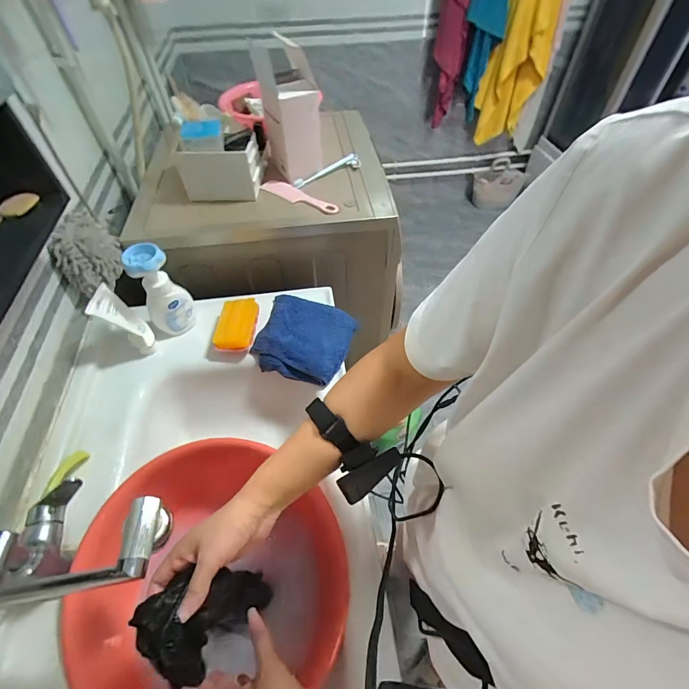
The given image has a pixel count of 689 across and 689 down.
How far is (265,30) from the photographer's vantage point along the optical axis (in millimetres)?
1437

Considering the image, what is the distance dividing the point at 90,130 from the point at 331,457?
37.21 inches

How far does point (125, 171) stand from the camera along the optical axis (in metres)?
0.944

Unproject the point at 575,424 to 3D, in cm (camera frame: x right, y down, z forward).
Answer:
(13.7, 4.7, 21.7)

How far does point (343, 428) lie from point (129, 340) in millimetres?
538

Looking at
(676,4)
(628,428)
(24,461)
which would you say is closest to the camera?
(628,428)

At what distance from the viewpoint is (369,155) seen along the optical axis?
3.868ft

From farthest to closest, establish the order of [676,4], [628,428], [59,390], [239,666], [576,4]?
[576,4] > [676,4] > [59,390] > [239,666] > [628,428]

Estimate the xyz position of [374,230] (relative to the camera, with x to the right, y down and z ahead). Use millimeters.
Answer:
(70, -261, 841)

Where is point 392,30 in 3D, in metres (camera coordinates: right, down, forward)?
(0.202, -1.317, 1.541)

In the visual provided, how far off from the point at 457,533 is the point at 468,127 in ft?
7.622

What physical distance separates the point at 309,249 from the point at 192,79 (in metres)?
1.276

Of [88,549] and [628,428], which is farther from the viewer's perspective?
[88,549]

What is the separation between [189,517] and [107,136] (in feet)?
2.900

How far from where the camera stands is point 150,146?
122.3 centimetres

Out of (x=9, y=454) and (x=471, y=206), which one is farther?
(x=471, y=206)

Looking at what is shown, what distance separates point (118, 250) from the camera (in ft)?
2.416

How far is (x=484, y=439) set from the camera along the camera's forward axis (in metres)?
0.288

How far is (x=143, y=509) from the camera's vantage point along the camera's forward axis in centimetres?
36.2

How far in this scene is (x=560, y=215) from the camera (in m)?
0.208

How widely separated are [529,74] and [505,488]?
237.5cm

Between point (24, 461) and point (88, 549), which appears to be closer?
point (88, 549)

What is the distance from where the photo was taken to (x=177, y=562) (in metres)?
0.364
